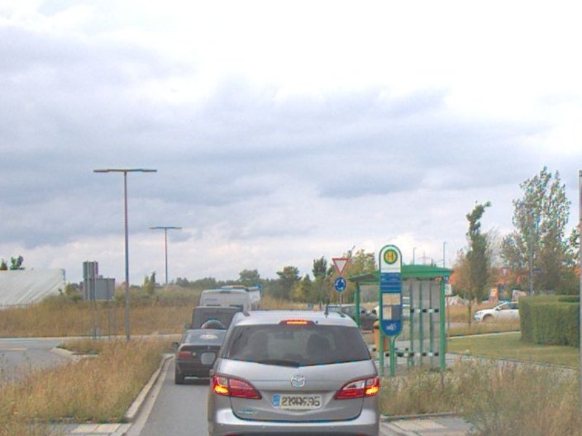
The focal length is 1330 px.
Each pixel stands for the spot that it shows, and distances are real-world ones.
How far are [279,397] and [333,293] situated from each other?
43.8 meters

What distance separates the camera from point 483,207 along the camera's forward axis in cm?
6543

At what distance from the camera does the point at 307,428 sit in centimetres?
1254

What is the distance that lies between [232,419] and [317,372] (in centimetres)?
99

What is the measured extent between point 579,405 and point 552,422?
38cm

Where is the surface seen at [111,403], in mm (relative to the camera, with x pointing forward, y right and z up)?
(21267, -2843, -2812)

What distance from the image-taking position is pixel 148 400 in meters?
25.9

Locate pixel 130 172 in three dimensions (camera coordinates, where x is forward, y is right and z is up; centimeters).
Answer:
(5528, -655, 170)

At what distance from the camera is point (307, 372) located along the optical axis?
41.5 feet

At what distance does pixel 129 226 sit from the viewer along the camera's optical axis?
55.3 meters

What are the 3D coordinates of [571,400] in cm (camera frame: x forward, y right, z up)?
(1575, 337, -208)

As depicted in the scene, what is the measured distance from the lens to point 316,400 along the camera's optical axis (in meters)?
12.7

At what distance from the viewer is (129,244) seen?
181 feet

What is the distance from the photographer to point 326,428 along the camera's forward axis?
493 inches

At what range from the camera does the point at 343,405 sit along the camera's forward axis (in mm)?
12706
